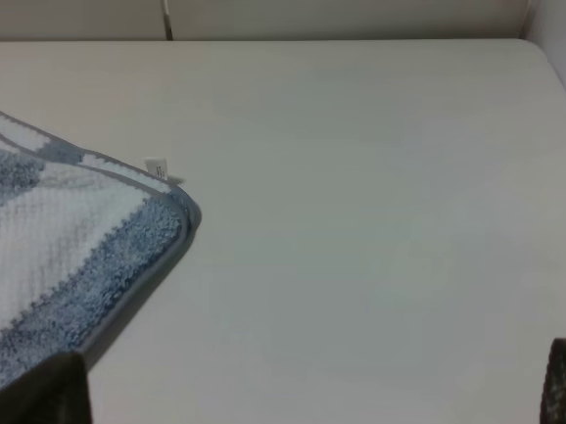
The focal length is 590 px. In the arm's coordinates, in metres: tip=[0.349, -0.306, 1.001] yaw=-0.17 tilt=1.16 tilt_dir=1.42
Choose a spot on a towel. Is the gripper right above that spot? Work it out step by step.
Towel: at (62, 245)
Where the gripper would land: below the picture
Gap right in the picture ~ -0.181 m
Gap up in the picture ~ 0.250 m
Picture right, in the arm's axes = (cos(yaw), sin(yaw)) = (cos(-0.17), sin(-0.17)) = (0.986, -0.169)
Picture up, in the arm's axes = (-sin(yaw), cos(yaw)) = (0.169, 0.986)
Move = gap right * picture right + gap up * picture up = -0.181 * (0.986, -0.169) + 0.250 * (0.169, 0.986) = (-0.136, 0.277) m
Target = tip + move = (0.349, -0.306) + (-0.136, 0.277) = (0.213, -0.029) m
Distance to move = sqrt((-0.136)**2 + 0.277**2) = 0.309 m
Lined up (within 0.02 m)? 0.309 >= 0.02, so no
